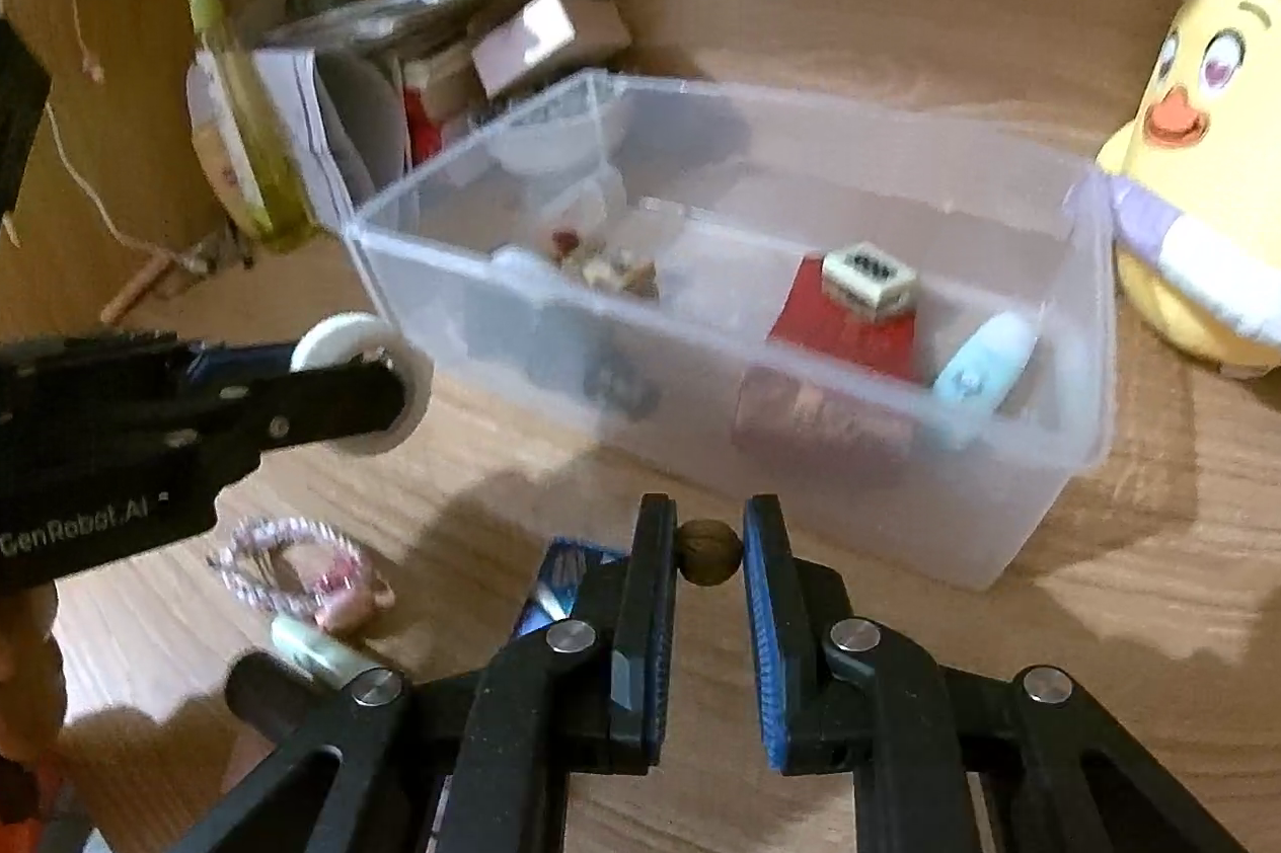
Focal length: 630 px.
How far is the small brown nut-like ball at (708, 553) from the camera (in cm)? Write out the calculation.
True size ≈ 1.3 cm
Endpoints: (708, 519), (708, 587)
Size in the image = 587 - 519 = 68 px
Depth = focal length × true size / size in the image = 630 × 1.3 / 68 = 12.0 cm
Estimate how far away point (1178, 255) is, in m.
0.17
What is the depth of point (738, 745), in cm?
14.3
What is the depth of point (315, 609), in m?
0.16
